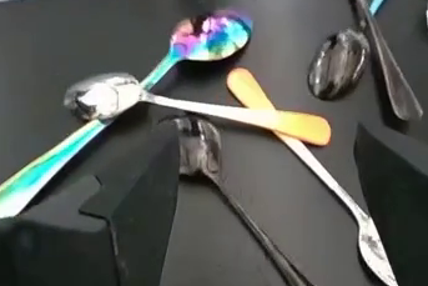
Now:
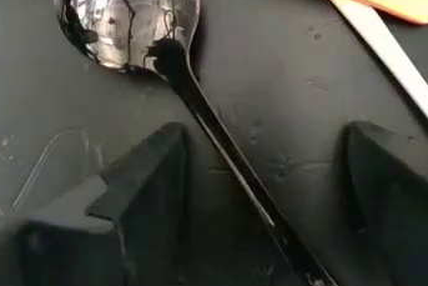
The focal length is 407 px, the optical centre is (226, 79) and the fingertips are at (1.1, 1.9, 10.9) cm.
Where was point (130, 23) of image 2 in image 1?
[186, 153]
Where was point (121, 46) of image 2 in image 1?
[185, 165]
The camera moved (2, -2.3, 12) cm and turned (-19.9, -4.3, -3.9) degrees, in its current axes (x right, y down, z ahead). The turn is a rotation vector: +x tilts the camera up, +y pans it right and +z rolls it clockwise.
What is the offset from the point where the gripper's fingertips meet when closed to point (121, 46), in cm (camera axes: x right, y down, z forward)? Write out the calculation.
Match in image 1: (185, 165)
Lens distortion: small
With the camera's turn undone = (185, 165) rotated by (19.9, 4.3, 3.9) degrees = (215, 20)
Parallax in x = 215 - 121 = 94 px
Pixels from centre = 215 - 226 = -11 px
Depth = (focal length * move right - pixels from centre * move ahead) / parallax = (407 * 2 - (-11) * 12) / 94 = (814 - (-132)) / 94 = 946 / 94 = 10.1 cm
Right of the camera = (x - centre x) * depth / focal length = (121 - 226) * 10.1 / 407 = -2.6 cm
Down from the camera = (y - centre y) * depth / focal length = (46 - 79) * 10.1 / 407 = -0.8 cm
Offset = (right, down, depth) - fingertips = (-2.6, -0.8, 10.1) - (1.1, 1.9, 10.9) = (-3.7, -2.7, -0.8) cm
Would the fingertips close on that exact spot? no
